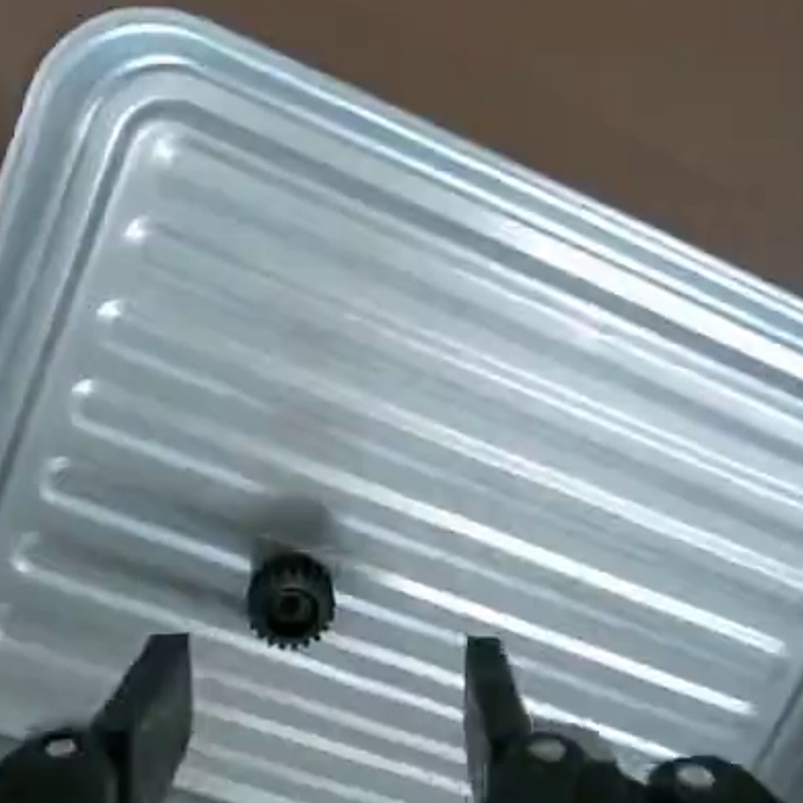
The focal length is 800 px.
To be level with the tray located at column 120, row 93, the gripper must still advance 29 mm.
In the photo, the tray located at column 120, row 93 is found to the left of the gripper.
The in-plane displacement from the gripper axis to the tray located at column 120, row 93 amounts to 46 mm left and 116 mm up.
